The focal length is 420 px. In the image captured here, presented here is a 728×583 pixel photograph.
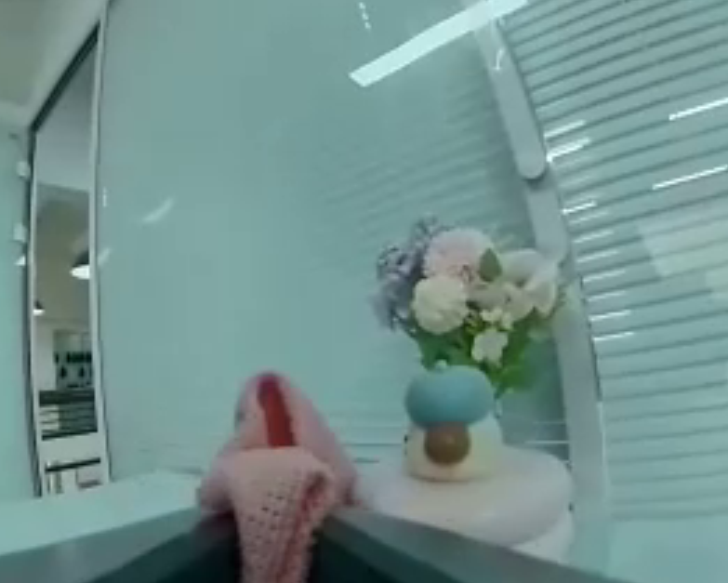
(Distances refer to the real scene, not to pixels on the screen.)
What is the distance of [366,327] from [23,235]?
1.854m

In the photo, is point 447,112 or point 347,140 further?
point 347,140

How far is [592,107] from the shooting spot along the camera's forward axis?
436 mm

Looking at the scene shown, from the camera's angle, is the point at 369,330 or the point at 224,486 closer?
the point at 224,486

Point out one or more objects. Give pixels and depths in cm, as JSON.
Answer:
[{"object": "cloth", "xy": [277, 503], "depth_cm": 9.1}]

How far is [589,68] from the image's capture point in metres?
0.437

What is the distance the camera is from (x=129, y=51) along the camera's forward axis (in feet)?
3.408

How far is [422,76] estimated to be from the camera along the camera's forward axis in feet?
1.799

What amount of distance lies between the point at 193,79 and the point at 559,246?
0.824 metres

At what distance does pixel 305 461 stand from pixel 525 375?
30.5 cm

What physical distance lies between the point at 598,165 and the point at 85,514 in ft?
2.673

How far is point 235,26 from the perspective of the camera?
0.768 m

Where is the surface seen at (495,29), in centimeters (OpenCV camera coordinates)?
(17.4, -32.3, 48.1)

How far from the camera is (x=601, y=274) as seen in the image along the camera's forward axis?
1.402 ft

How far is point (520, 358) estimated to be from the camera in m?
0.341

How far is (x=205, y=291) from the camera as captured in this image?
76.8 cm

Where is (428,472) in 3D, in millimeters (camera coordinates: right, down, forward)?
(18, 48, 109)
